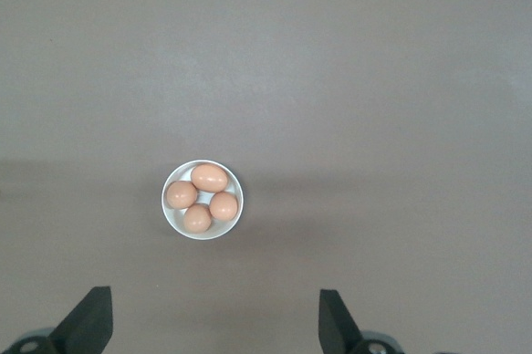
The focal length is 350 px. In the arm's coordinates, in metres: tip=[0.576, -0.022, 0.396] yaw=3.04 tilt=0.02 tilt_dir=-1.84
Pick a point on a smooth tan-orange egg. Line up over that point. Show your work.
Smooth tan-orange egg: at (182, 192)
Spot straight below the gripper: (232, 183)
Gap right in the image ≈ -0.073 m
Gap up in the image ≈ -0.008 m
Image right, in the arm's axes = (cos(yaw), sin(yaw)) = (cos(3.04), sin(3.04)) = (-0.995, 0.101)
Image up, in the arm's axes = (-sin(yaw), cos(yaw)) = (-0.101, -0.995)
Move = gap right × image right + gap up × image up = -0.073 × (-0.995, 0.101) + (-0.008) × (-0.101, -0.995) = (0.073, 0.001) m
Target = tip + move = (0.576, -0.022) + (0.073, 0.001) = (0.649, -0.021) m
Length of the move = √(0.073² + 0.001²) = 0.073 m
Lined up before moving (within 0.02 m)? 0.073 ≥ 0.02, so no
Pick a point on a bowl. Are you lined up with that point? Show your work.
Bowl: at (220, 227)
Spot straight below the gripper: (232, 183)
Gap right in the image ≈ -0.019 m
Gap up in the image ≈ -0.065 m
Image right, in the arm's axes = (cos(yaw), sin(yaw)) = (cos(3.04), sin(3.04)) = (-0.995, 0.101)
Image up, in the arm's axes = (-sin(yaw), cos(yaw)) = (-0.101, -0.995)
Move = gap right × image right + gap up × image up = -0.019 × (-0.995, 0.101) + (-0.065) × (-0.101, -0.995) = (0.025, 0.063) m
Target = tip + move = (0.576, -0.022) + (0.025, 0.063) = (0.601, 0.041) m
Length of the move = √(0.025² + 0.063²) = 0.068 m
Lined up (within 0.02 m)? 0.068 ≥ 0.02, so no
